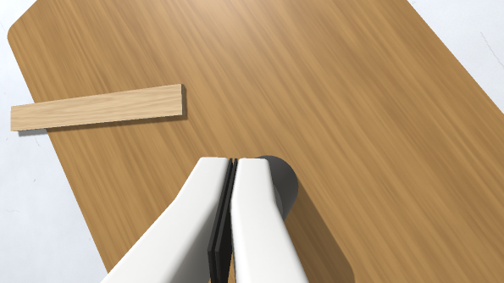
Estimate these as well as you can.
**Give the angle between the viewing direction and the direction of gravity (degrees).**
17 degrees

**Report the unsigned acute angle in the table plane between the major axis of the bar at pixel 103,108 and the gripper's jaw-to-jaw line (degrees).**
5 degrees

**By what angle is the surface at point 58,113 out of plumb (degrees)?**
90 degrees

